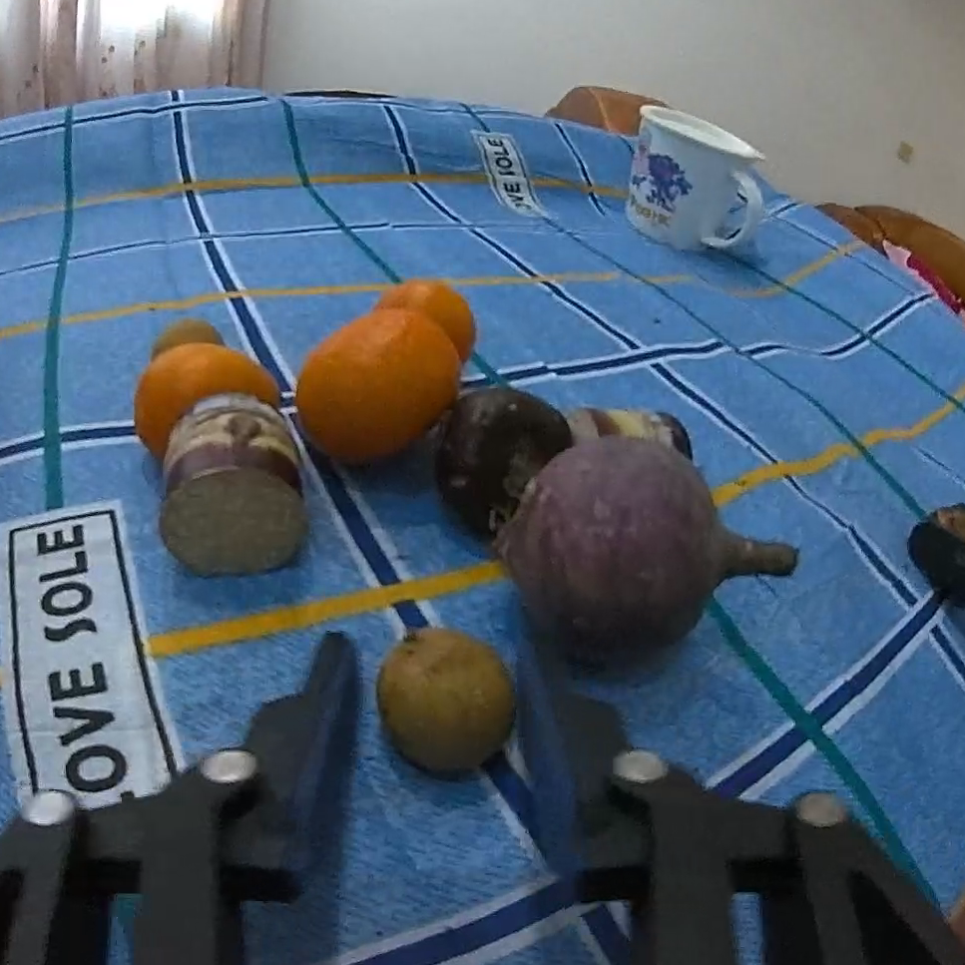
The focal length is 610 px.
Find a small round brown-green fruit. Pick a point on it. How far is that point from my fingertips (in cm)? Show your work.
Where the fingertips would meet: pixel (434, 657), depth ~ 13.1 cm
Small round brown-green fruit: pixel (444, 691), depth ~ 10.4 cm
Ahead = object depth - fingertip depth = 10.4 - 13.1 = -2.7 cm
Right of the fingertips ~ 0.2 cm
Down from the fingertips ~ -0.1 cm
Total distance = sqrt(ahead**2 + right**2 + down**2) = sqrt((-2.7)**2 + 0.2**2 + (-0.1)**2) = 2.7 cm
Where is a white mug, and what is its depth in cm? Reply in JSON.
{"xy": [689, 169], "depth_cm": 36.7}
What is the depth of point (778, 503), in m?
0.191
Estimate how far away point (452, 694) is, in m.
0.103
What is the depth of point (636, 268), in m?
0.341
